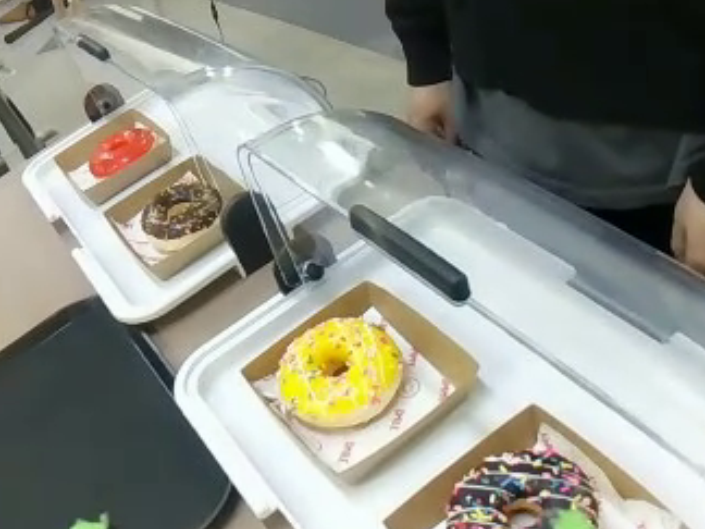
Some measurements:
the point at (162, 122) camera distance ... 101.4 centimetres
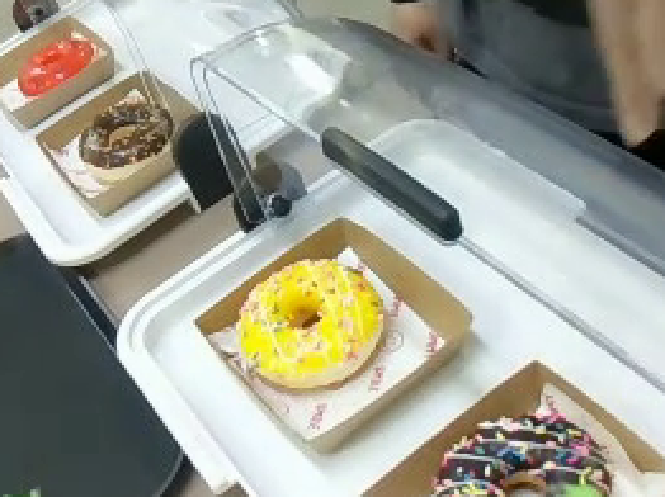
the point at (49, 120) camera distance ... 89.7 centimetres
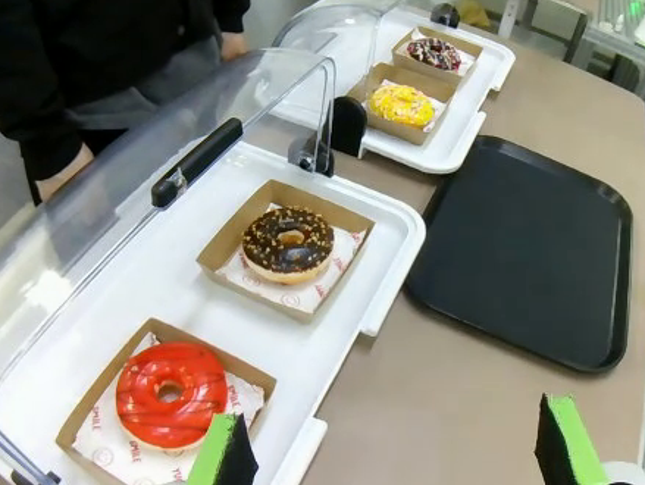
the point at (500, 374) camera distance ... 48.7 centimetres
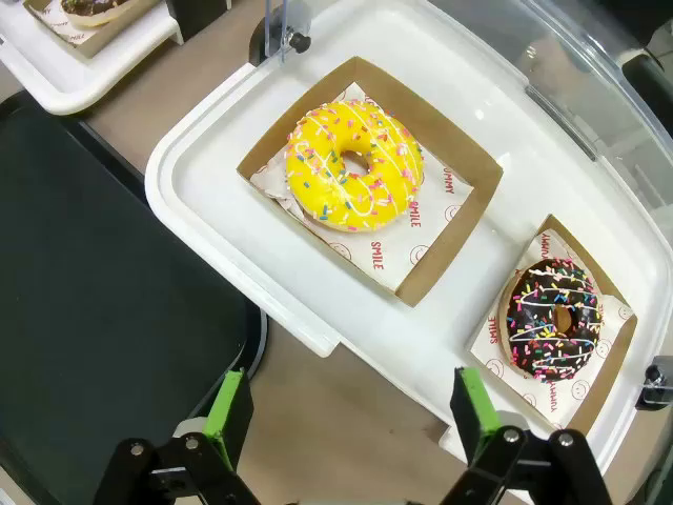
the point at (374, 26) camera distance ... 29.9 centimetres
